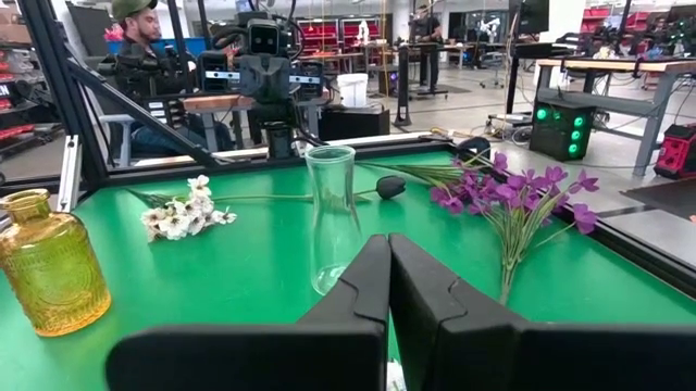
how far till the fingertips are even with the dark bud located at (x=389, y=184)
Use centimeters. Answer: 41.8cm.
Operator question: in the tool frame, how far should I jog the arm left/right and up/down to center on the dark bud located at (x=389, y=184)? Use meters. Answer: Right: 0.056m, down: 0.123m.
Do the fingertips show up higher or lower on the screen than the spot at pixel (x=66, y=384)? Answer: Higher.
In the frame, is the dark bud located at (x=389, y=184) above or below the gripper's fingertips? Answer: Above.
